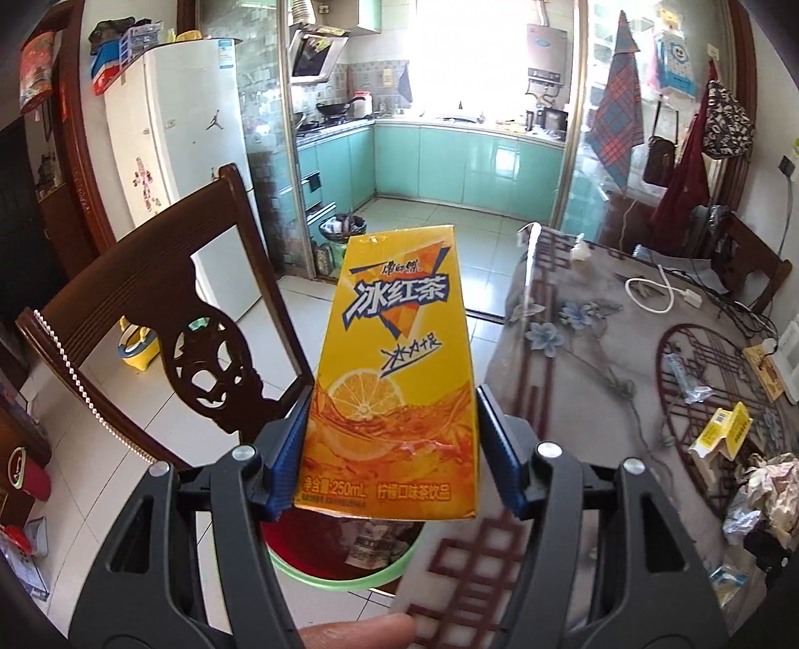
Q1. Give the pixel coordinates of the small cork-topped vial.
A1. The camera can't see the small cork-topped vial from here.

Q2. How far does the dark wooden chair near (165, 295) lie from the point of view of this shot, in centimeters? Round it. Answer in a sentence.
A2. The dark wooden chair near (165, 295) appears at a camera distance of 34 centimetres.

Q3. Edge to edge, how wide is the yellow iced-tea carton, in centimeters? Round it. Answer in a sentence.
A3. From the image, the width of the yellow iced-tea carton is estimated at 5 centimetres.

